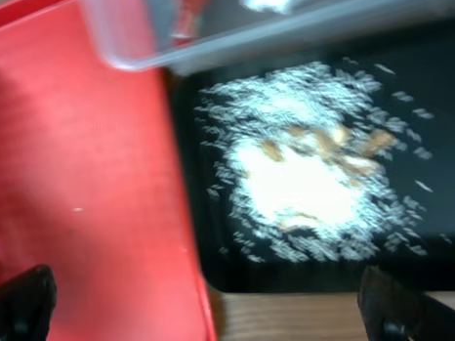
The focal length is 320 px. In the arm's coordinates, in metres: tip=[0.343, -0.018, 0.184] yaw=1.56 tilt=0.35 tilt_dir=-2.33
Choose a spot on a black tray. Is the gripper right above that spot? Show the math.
Black tray: pixel (454, 58)
Spot straight below the gripper: (264, 164)
Offset right in the picture ~ 0.132 m
Offset up in the picture ~ 0.085 m
Picture right, in the arm's axes = (cos(yaw), sin(yaw)) = (cos(1.56), sin(1.56)) = (0.011, 1.000)
Picture up, in the arm's axes = (-sin(yaw), cos(yaw)) = (-1.000, 0.011)
Move = offset right * picture right + offset up * picture up = 0.132 * (0.011, 1.000) + 0.085 * (-1.000, 0.011) = (-0.084, 0.133) m
Target = tip + move = (0.343, -0.018) + (-0.084, 0.133) = (0.259, 0.115) m
Length of the move = sqrt((-0.084)**2 + 0.133**2) = 0.157 m
Lined up (within 0.02 m)? 0.157 >= 0.02, so no
